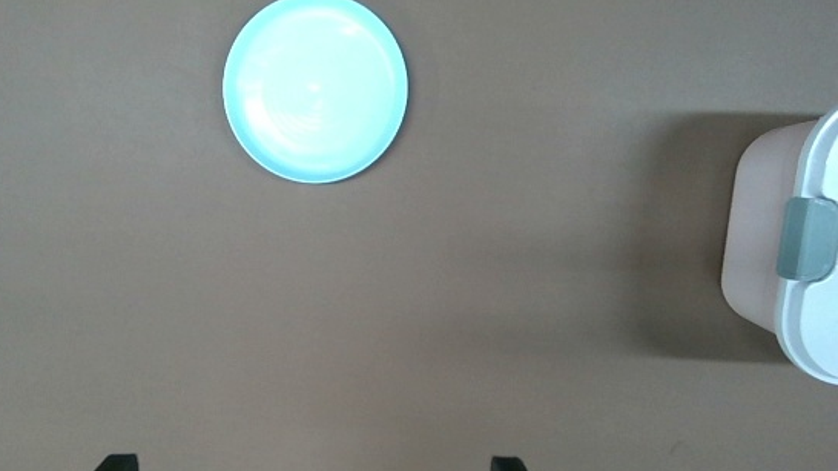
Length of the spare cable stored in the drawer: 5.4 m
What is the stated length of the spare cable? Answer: The stated length of the spare cable is 5.4 m.
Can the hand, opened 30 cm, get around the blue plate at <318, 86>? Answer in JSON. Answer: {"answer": true}
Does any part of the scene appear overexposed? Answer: Yes, the middle of the round item near the top appears very bright and washed out.
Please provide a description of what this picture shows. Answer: The picture shows a light blue plate and a partly visible pale container with a grey-green clasp on a plain brownish-grey surface, with two small dark tips at the bottom edge.
